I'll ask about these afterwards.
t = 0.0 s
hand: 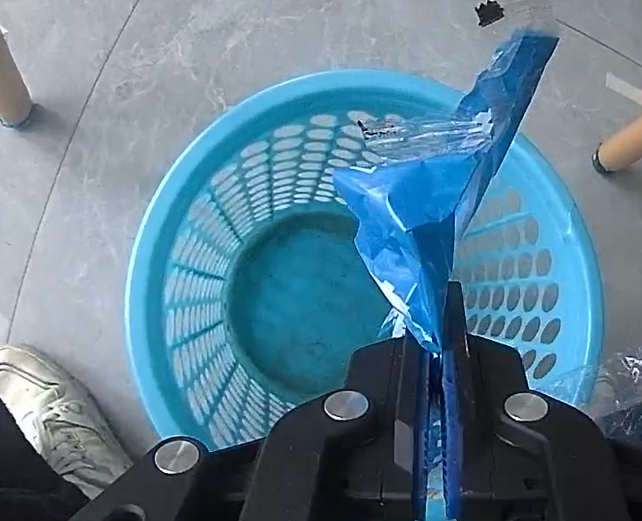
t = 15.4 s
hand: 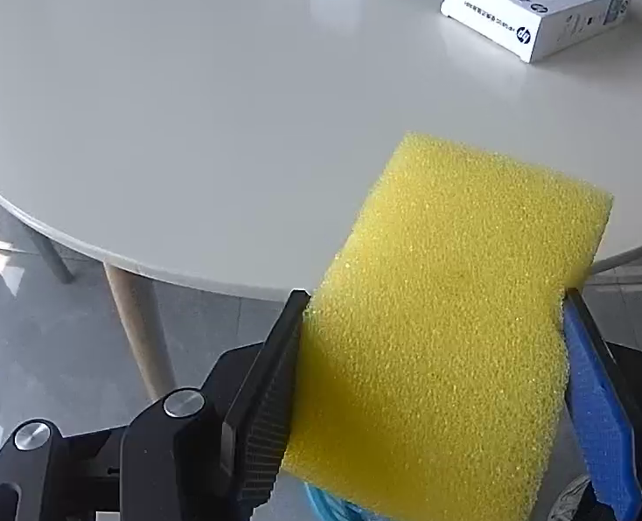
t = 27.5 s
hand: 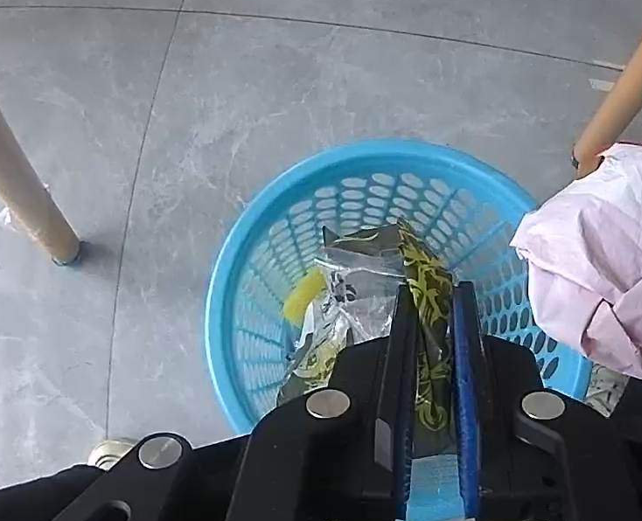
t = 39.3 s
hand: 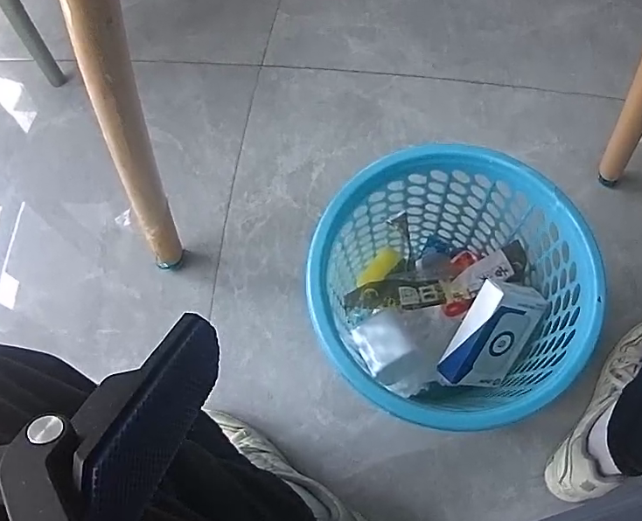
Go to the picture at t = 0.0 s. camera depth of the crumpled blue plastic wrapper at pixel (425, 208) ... 4 inches.
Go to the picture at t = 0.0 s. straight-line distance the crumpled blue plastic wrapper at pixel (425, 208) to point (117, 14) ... 21 inches.
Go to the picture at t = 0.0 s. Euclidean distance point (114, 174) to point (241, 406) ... 11 inches.
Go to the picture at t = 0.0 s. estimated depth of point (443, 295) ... 4 inches.
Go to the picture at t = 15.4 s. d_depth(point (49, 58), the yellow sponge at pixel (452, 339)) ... 7 inches.
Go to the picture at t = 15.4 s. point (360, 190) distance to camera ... 9 inches.
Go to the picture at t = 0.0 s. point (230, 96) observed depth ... 21 inches.
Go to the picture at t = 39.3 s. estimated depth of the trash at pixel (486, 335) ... 21 inches.
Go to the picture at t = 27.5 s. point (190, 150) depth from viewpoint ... 25 inches.
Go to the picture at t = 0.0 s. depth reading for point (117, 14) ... 20 inches.
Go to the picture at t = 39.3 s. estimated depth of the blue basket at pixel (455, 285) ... 22 inches.
